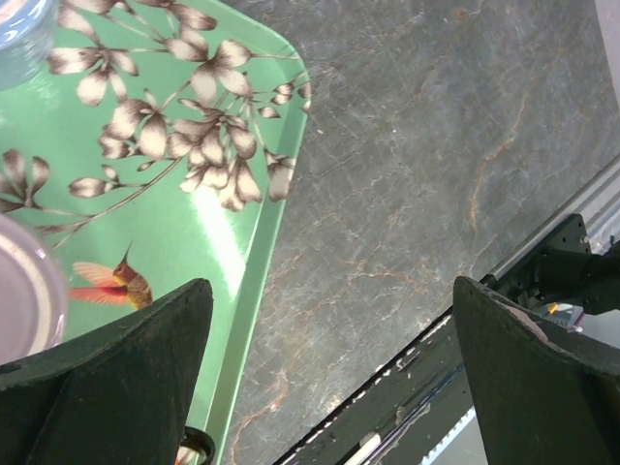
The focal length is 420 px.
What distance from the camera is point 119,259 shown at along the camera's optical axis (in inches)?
11.35

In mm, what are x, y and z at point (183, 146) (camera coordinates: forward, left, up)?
(303, 89, 61)

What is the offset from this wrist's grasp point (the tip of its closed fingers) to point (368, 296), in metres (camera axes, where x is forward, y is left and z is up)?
(0.239, -0.048, -0.041)

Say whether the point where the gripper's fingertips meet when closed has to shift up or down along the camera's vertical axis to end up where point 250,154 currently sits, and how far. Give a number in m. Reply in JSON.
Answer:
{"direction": "up", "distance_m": 0.079}

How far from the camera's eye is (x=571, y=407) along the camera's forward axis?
7.2 cm

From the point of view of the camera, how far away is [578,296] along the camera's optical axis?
1.432 ft

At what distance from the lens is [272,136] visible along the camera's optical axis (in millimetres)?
333

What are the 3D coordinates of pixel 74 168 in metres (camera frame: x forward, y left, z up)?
(0.274, 0.149, 0.041)

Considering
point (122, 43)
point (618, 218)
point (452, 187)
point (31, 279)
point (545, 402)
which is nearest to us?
point (545, 402)

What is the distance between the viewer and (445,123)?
0.42m

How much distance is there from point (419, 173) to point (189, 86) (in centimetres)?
22.6

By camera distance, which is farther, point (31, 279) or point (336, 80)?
point (336, 80)

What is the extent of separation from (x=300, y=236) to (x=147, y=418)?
25.9cm

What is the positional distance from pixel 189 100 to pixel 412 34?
22.7 cm

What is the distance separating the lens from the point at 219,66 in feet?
1.02

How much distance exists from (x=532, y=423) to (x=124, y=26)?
1.029 feet

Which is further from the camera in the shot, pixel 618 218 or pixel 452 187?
pixel 618 218

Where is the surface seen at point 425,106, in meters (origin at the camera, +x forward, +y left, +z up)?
(0.407, -0.115, 0.125)

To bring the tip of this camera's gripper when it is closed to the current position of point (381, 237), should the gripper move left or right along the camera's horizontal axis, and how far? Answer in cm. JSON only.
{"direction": "right", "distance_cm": 6.0}

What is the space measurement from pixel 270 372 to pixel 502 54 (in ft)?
1.36

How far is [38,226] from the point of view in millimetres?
266

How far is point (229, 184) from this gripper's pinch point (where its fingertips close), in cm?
19.1

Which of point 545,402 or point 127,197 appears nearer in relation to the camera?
point 545,402

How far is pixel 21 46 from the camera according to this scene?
0.664 ft

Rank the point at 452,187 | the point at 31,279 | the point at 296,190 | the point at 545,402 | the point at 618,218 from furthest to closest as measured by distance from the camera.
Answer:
the point at 618,218 → the point at 452,187 → the point at 296,190 → the point at 31,279 → the point at 545,402

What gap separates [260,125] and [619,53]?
0.55 metres

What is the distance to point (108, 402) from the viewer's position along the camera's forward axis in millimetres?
83
